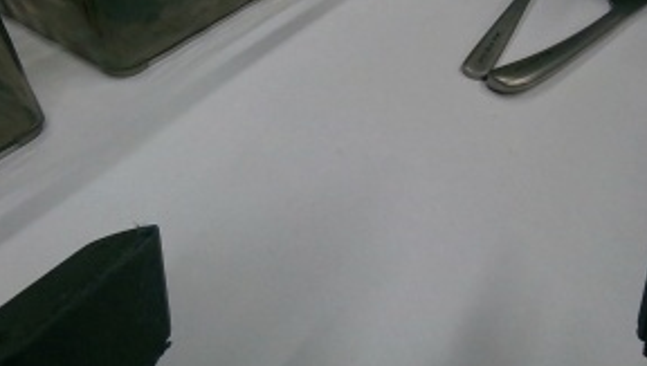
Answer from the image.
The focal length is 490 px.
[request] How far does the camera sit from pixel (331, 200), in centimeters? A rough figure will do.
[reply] From where the picture was taken, pixel (331, 200) is about 17cm away.
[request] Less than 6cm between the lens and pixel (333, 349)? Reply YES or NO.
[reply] NO
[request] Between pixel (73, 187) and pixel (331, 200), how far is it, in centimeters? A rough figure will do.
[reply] The actual distance between pixel (331, 200) and pixel (73, 187) is close to 9cm.
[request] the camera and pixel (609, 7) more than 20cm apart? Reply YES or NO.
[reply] YES
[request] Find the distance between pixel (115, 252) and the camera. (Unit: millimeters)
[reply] Pixel (115, 252) lies at roughly 76mm from the camera.
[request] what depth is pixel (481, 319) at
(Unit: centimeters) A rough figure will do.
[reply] The distance between the lens and pixel (481, 319) is 14cm.
